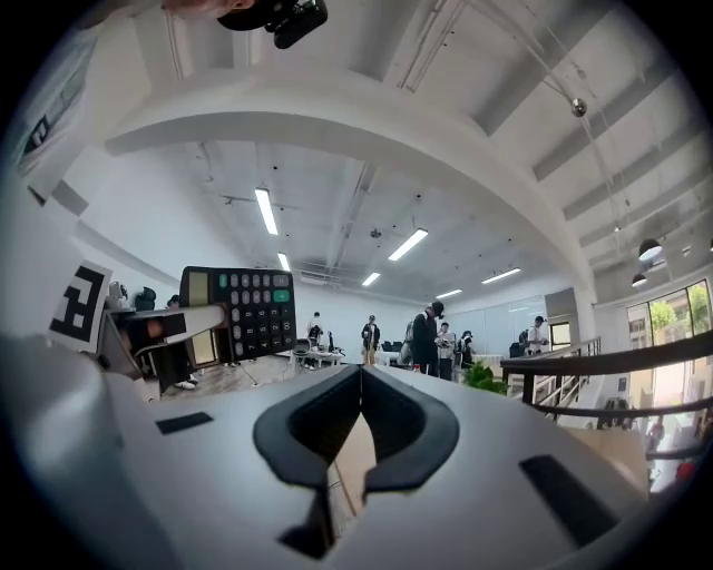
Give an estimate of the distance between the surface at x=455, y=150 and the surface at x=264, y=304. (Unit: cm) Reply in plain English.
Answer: distance from the surface at x=455, y=150 to the surface at x=264, y=304 is roughly 153.5 centimetres
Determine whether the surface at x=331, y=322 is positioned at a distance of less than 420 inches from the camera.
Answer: Yes.
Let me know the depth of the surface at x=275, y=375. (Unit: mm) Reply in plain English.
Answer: The z-distance from the camera to the surface at x=275, y=375 is 3237 millimetres.
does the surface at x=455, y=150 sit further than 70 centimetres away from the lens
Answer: Yes.
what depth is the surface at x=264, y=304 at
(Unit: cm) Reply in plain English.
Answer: The camera sees the surface at x=264, y=304 at a depth of 19.8 centimetres.
